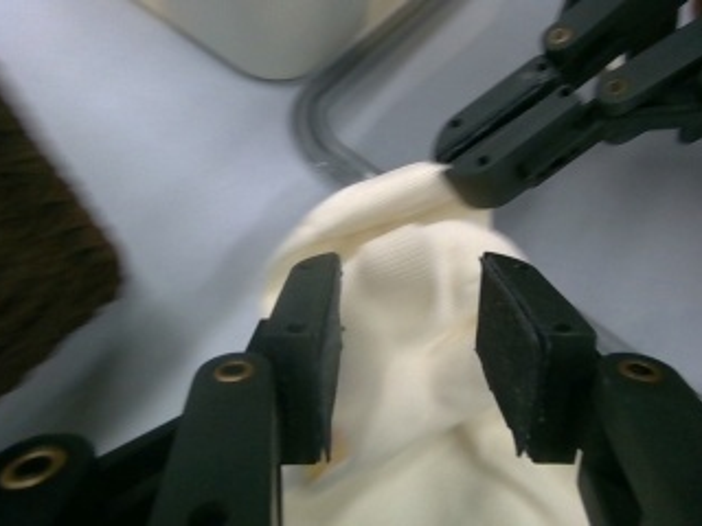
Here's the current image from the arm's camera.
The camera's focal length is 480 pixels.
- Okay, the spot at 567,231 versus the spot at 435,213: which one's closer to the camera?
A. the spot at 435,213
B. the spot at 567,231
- A
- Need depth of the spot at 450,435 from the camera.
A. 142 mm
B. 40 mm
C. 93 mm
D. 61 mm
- A
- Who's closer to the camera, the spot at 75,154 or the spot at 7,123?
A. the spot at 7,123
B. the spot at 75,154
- A
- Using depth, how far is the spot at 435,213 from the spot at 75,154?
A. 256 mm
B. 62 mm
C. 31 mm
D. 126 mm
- D
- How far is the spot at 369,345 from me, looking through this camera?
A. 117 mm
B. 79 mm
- A
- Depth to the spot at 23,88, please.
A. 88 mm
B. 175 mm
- B
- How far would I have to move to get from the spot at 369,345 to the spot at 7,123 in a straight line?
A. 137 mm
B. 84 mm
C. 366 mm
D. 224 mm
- B
